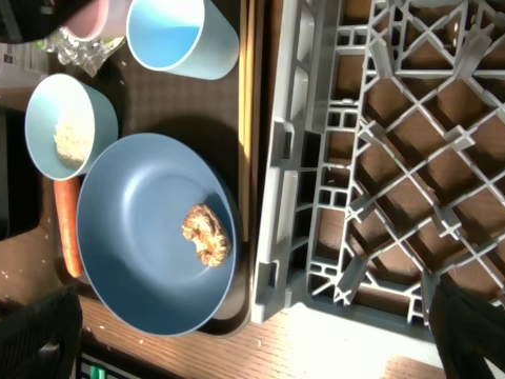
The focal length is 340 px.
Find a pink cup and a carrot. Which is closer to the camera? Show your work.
Pink cup: pixel (99, 21), depth ≈ 29.0 cm
Carrot: pixel (66, 187), depth ≈ 41.5 cm
Depths: 29.0 < 41.5
Answer: pink cup
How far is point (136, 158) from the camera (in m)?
0.362
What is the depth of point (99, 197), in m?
0.378
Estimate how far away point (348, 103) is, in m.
0.280
